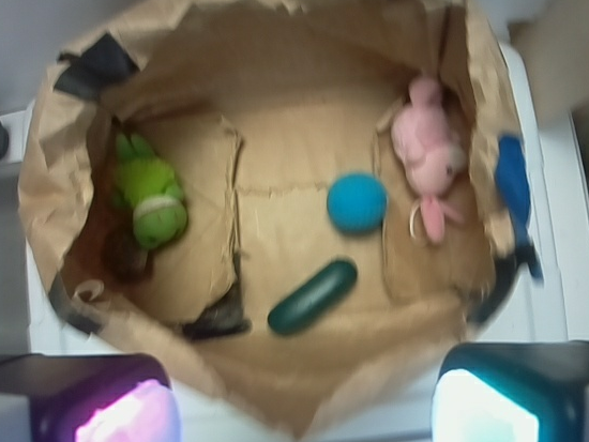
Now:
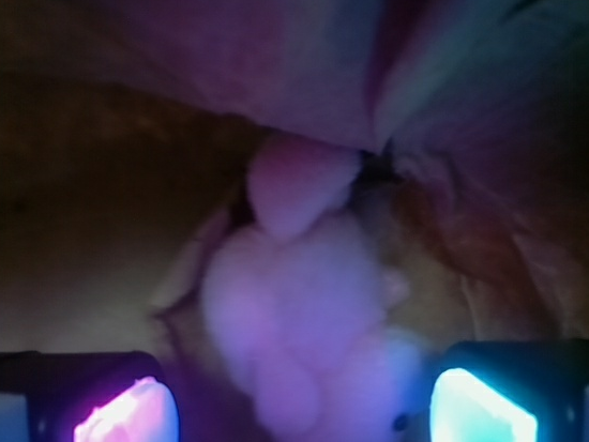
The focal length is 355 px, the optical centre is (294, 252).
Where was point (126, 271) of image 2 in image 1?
[359, 125]
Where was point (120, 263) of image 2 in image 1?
[357, 123]
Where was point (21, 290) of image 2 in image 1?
[325, 126]
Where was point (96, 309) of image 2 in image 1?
[348, 136]
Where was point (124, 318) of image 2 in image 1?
[357, 140]
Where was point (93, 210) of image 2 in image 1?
[350, 104]
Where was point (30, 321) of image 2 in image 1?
[327, 136]
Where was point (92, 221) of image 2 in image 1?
[350, 107]
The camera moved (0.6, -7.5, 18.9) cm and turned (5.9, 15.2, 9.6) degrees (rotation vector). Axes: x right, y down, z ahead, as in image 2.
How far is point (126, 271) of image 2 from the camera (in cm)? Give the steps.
Same point in image 1: (359, 125)
Lens distortion: small
Corrected for the turn = (359, 125) rotated by (-5.9, -15.2, -9.6) degrees = (246, 165)
Parallax in x = 246 - 126 = 120 px
Pixels from centre = 246 - 294 = -48 px
Depth = (focal length * move right - pixels from centre * move ahead) / parallax = (355 * 0.6 - (-48) * 18.9) / 120 = (213 - (-907.2)) / 120 = 1120.2 / 120 = 9.3 cm
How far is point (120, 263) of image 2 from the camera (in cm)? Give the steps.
Same point in image 1: (357, 123)
Lens distortion: small
Corrected for the turn = (357, 123) rotated by (-5.9, -15.2, -9.6) degrees = (243, 163)
Parallax in x = 243 - 120 = 123 px
Pixels from centre = 243 - 294 = -51 px
Depth = (focal length * move right - pixels from centre * move ahead) / parallax = (355 * 0.6 - (-51) * 18.9) / 123 = (213 - (-963.9)) / 123 = 1176.9 / 123 = 9.6 cm
